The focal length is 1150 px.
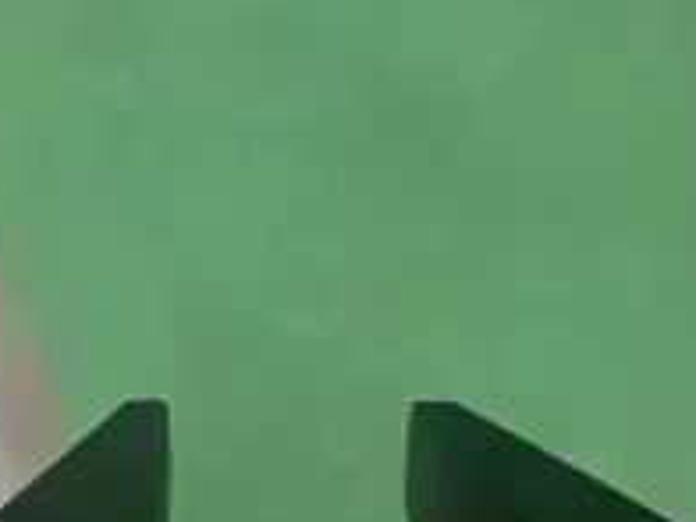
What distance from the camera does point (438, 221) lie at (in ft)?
0.540

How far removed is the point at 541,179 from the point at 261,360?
0.152 ft

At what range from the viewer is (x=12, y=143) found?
0.172 metres

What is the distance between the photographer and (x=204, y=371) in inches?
6.43

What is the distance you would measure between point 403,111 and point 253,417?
4.8 cm

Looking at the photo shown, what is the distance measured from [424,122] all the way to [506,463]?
3.27 inches

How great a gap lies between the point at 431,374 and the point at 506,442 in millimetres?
64

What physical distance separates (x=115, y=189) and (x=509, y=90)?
2.30 inches

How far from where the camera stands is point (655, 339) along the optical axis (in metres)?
0.161

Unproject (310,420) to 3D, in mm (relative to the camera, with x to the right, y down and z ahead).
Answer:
(-6, 22, 161)

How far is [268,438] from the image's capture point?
16.1 cm

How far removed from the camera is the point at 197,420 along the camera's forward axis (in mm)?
163

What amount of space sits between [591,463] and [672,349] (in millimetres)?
19

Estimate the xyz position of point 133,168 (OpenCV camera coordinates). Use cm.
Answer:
(-3.2, -1.4, 16.9)

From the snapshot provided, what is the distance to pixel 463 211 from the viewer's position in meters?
0.165

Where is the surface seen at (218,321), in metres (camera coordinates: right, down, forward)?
(-0.019, 0.009, 0.164)

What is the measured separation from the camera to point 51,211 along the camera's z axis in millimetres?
169

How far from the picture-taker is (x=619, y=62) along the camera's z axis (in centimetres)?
16.8
